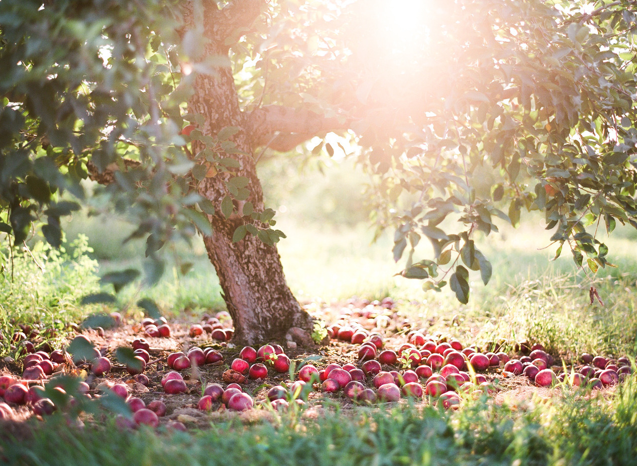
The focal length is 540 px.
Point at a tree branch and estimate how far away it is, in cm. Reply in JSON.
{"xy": [286, 127], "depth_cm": 188.9}
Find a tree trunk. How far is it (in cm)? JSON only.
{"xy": [249, 254], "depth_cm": 184.4}
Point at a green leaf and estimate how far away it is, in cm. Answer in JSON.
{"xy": [120, 278], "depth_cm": 105.7}
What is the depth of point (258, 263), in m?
1.86
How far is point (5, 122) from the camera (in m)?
1.13
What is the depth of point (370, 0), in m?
1.27
